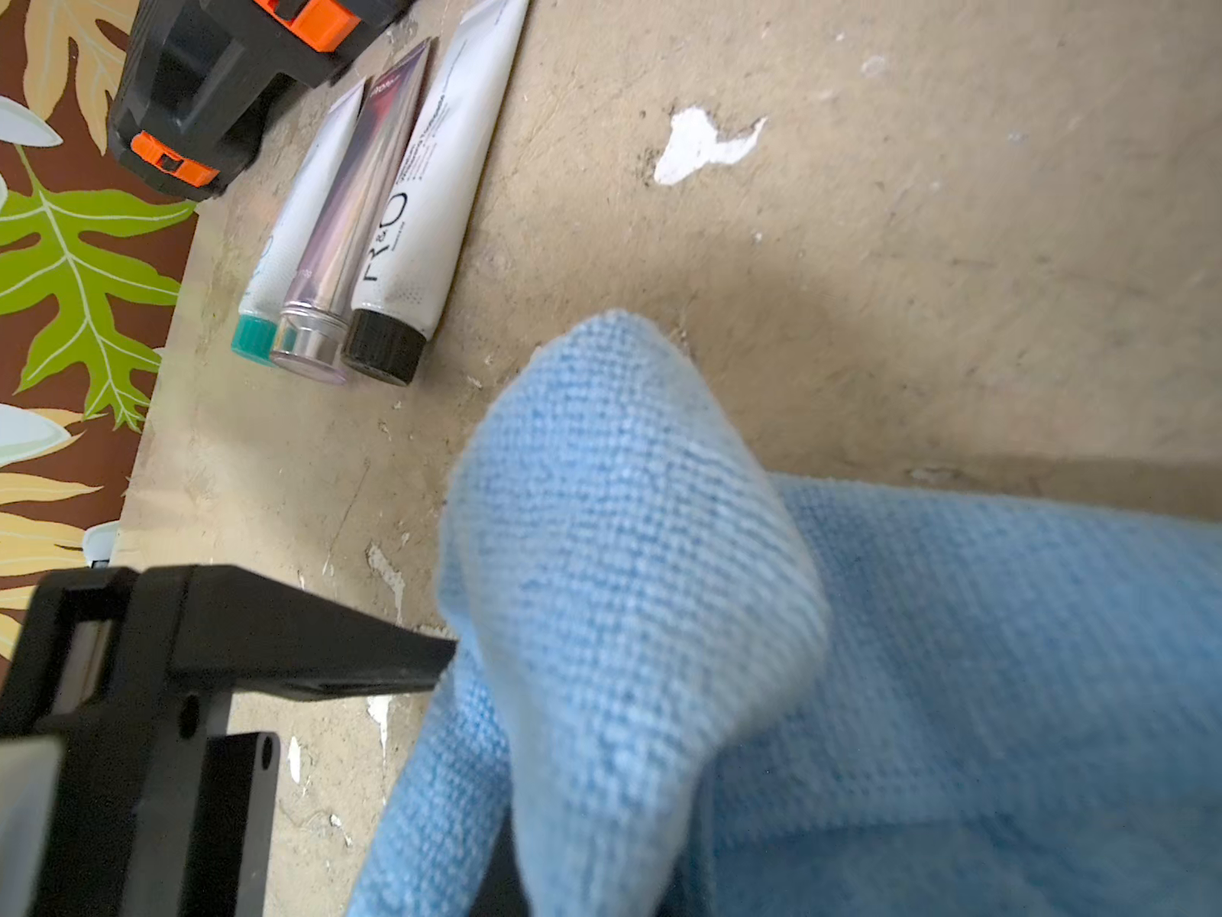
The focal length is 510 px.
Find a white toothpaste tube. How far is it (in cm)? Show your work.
Position in the image: (284, 246)
Opposite edges: (247, 357), (336, 101)
Apparent span = √((336 - 247)² + (357 - 101)²) = 271 px
Real span ≈ 15.8 cm
Distance from the camera = focal length · real span / apparent span = 510 · 15.8 / 271 = 29.7 cm
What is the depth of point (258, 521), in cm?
30.0
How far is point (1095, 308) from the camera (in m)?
0.086
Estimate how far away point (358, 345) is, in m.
0.189
